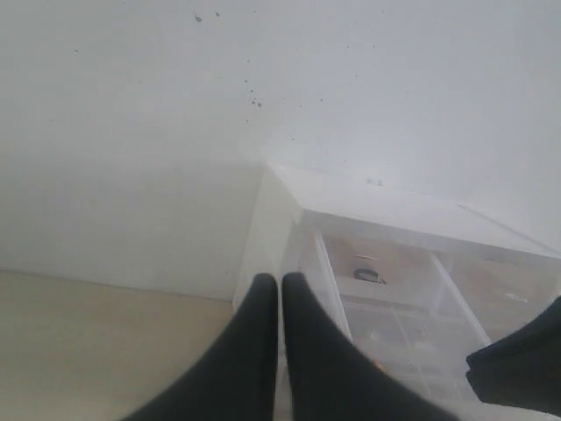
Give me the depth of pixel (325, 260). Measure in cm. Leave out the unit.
43.5

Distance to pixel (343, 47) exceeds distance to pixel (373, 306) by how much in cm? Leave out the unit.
13.8

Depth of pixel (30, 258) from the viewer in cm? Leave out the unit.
62.5

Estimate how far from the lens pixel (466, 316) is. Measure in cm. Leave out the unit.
48.7

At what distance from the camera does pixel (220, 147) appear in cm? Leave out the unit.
61.6

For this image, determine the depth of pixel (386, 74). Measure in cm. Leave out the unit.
61.9

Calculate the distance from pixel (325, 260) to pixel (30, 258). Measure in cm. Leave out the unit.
44.7

